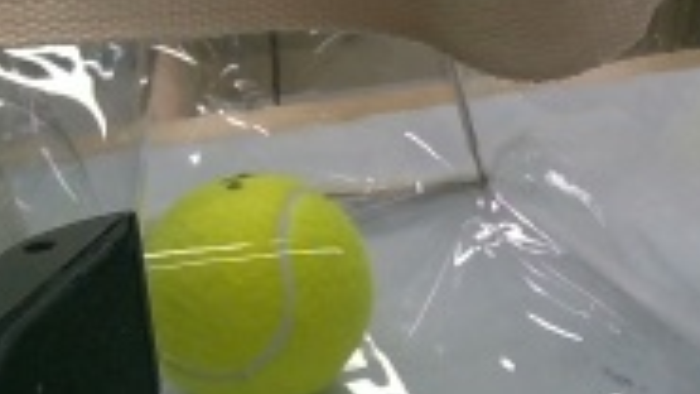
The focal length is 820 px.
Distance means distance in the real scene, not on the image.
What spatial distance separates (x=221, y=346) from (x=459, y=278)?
11.6cm

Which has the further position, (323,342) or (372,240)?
(372,240)

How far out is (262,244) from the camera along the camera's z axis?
8.99 inches

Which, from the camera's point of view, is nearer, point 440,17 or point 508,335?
point 440,17

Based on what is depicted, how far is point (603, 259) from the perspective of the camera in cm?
32.8

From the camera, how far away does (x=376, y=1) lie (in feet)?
0.475

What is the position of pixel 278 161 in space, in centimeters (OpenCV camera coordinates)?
(-3.5, -1.8, 43.4)

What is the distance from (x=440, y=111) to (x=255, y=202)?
280 mm

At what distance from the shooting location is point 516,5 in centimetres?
14.2

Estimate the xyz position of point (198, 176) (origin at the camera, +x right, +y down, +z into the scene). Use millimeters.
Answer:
(-72, -10, 419)

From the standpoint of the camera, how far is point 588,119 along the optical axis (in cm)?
48.1

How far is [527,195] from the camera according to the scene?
0.386m

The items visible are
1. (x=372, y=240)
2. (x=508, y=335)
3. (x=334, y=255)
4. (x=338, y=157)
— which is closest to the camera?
(x=334, y=255)

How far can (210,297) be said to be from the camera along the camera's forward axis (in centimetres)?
22.7

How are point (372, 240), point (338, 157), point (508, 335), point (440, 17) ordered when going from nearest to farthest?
1. point (440, 17)
2. point (508, 335)
3. point (372, 240)
4. point (338, 157)

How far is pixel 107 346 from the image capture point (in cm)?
9.0

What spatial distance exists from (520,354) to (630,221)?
0.390 ft

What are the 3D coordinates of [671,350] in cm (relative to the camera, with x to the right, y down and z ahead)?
(11.0, 5.2, 26.7)

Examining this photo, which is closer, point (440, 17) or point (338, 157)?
point (440, 17)

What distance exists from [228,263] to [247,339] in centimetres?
2.2

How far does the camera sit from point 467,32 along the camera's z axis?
5.72 inches

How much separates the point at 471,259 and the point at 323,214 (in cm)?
10.9

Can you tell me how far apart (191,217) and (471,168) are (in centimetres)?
21.0
